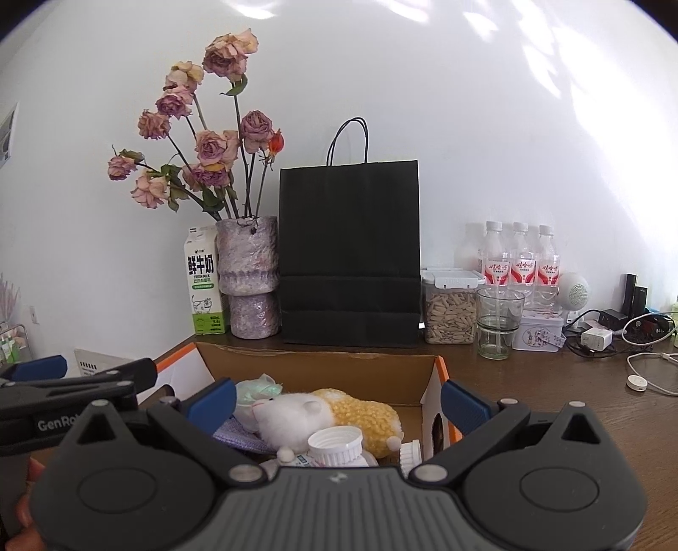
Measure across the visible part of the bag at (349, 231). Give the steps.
Real size ≈ 24.7 cm
Endpoints: (279, 231), (419, 232)
Apparent size = √((419 − 279)² + (232 − 231)²) = 140 px
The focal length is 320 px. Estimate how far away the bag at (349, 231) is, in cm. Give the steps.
Depth = focal length × real size ÷ apparent size = 320 × 24.7 ÷ 140 = 56.5 cm
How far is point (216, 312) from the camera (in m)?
0.641
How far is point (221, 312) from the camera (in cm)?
64.3
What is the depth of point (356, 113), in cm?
56.7
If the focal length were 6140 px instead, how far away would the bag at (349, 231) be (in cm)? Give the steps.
Depth = focal length × real size ÷ apparent size = 6140 × 24.7 ÷ 140 = 1083.3 cm
